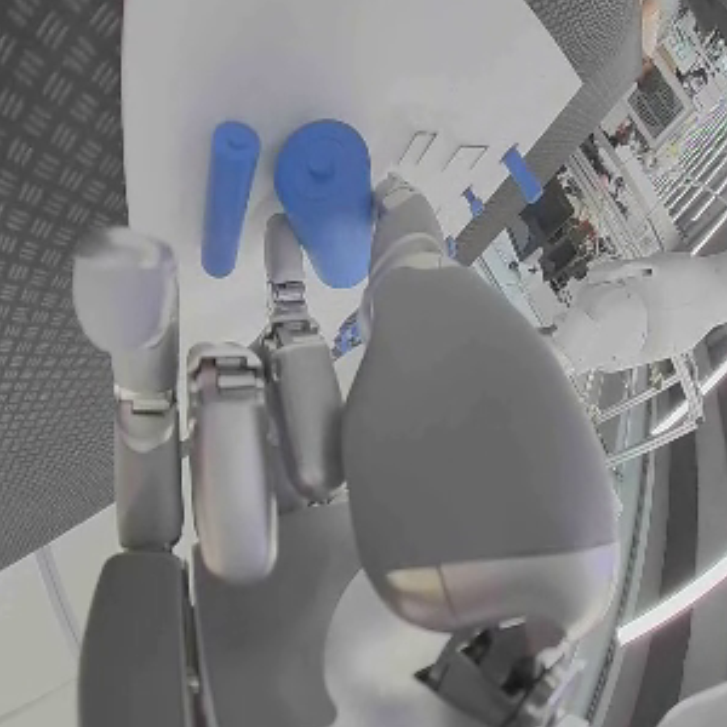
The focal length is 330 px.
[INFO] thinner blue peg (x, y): <229, 199>
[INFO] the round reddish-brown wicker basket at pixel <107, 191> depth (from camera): no round reddish-brown wicker basket in view
